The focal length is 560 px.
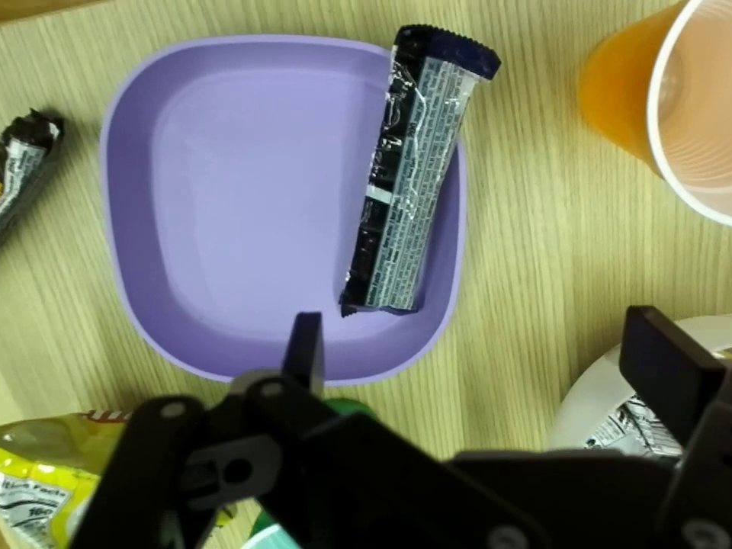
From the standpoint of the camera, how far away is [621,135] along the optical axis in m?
0.229

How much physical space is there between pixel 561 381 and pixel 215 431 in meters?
0.289

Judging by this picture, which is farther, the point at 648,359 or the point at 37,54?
the point at 37,54

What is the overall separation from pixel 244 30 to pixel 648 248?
253mm

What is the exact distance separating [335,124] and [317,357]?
190 millimetres

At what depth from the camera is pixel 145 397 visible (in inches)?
14.02

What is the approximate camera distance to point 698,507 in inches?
2.86

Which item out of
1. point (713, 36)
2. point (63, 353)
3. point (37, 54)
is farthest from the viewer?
point (63, 353)

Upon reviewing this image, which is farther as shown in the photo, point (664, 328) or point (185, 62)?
point (185, 62)

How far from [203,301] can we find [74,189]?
0.309 feet

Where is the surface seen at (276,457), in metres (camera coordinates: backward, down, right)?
(-0.104, 0.034, -0.017)

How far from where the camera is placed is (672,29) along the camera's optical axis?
172 mm

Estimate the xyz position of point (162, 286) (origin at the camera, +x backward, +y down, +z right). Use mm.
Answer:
(-323, 7, -118)

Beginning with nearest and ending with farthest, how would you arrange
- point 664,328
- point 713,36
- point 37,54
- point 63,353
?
point 664,328, point 713,36, point 37,54, point 63,353

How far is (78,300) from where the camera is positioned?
0.334 metres

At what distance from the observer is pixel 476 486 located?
0.079 m

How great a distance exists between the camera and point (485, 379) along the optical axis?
1.145 ft

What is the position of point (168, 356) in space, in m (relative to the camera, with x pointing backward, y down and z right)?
(-0.312, 0.046, -0.110)

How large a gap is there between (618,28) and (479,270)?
14.4cm

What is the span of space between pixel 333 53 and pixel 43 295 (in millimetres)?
223

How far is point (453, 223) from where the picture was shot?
0.291 m

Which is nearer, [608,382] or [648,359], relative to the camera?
[648,359]

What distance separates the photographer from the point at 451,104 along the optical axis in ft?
0.804
